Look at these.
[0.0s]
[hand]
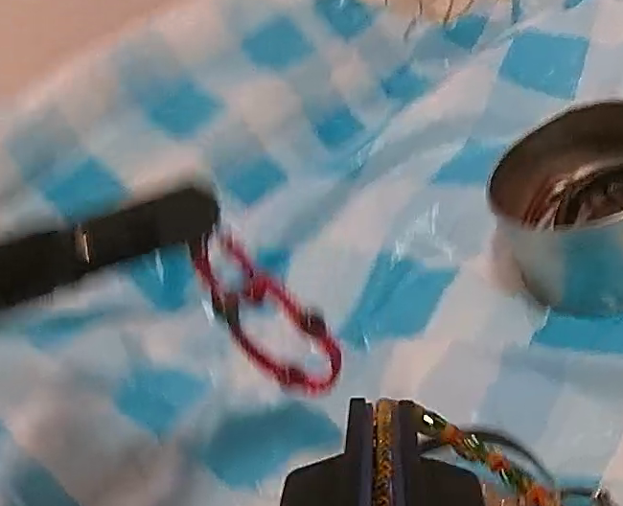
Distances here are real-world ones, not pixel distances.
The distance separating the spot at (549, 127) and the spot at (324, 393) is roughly 173 millimetres.
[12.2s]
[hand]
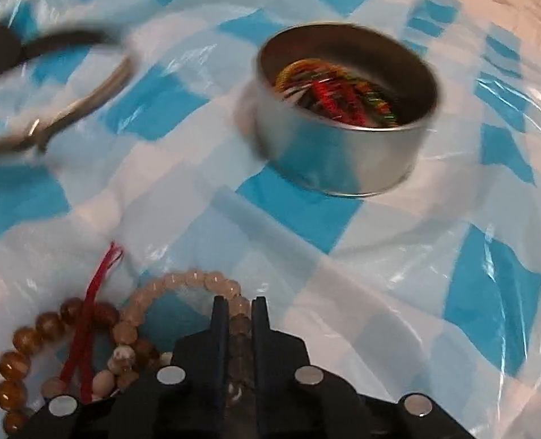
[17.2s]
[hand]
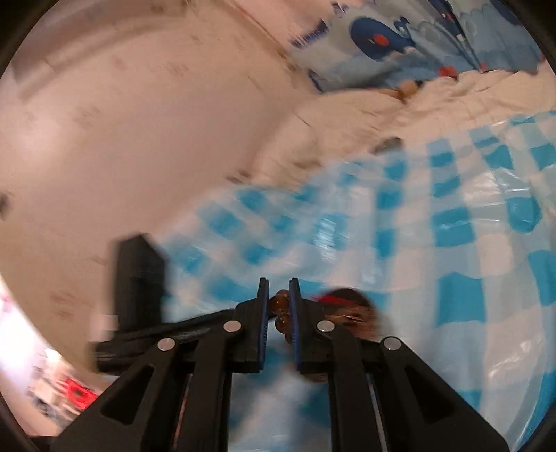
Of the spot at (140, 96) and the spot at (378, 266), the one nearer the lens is the spot at (378, 266).
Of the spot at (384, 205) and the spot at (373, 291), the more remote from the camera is the spot at (384, 205).
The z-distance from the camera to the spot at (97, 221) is 576 millimetres.
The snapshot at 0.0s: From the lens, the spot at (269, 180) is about 479 millimetres away.
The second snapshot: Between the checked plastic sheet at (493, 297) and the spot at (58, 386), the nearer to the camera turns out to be the spot at (58, 386).
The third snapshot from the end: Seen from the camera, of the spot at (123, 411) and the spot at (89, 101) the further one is the spot at (89, 101).
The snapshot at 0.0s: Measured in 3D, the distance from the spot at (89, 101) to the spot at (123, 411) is 269 millimetres.
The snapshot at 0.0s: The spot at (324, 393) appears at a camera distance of 268 millimetres.
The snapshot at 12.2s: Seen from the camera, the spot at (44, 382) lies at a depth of 94 millimetres.
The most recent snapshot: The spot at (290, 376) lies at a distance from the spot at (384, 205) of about 298 millimetres.
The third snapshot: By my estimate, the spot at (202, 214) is 467 millimetres from the camera.
